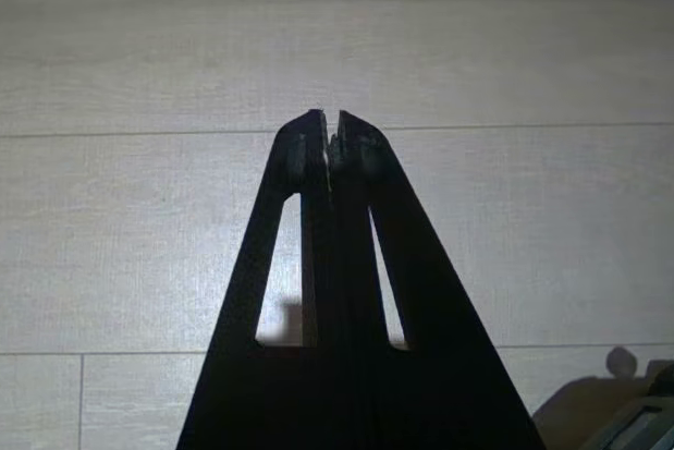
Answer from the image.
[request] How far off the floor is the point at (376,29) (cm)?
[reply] It's 0.0 cm up.
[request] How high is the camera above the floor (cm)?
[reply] The camera is at 64.0 cm.
